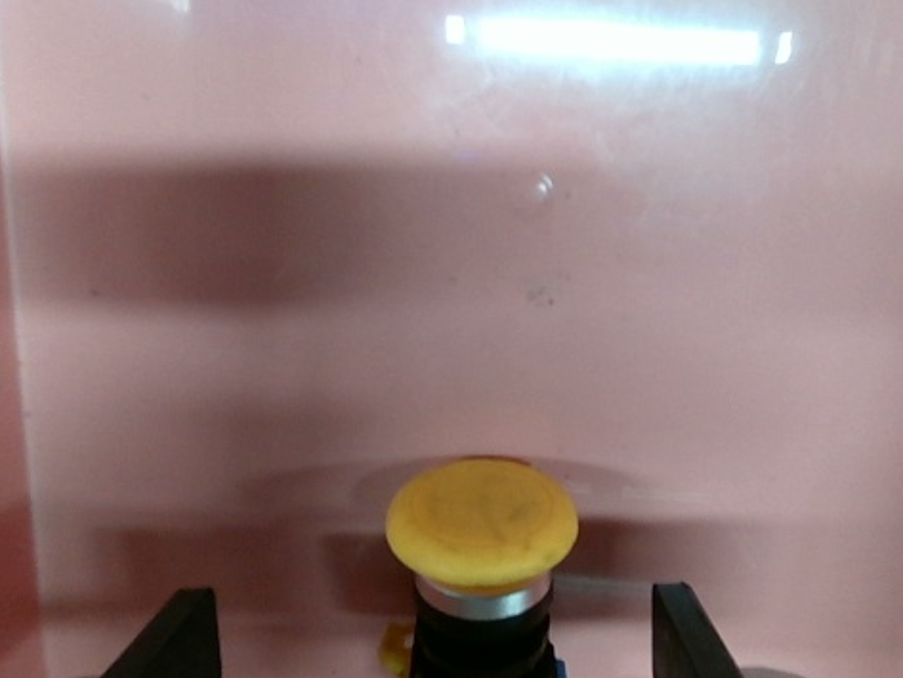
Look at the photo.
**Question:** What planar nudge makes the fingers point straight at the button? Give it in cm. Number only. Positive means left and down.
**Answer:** (-1.0, -2.4)

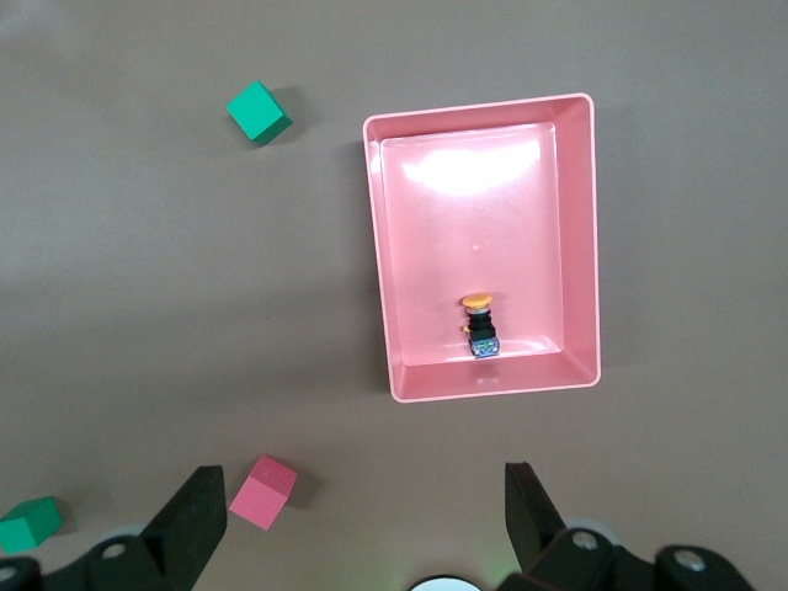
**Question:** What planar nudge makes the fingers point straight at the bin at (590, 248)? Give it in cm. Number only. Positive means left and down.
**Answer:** (-22.9, -7.2)

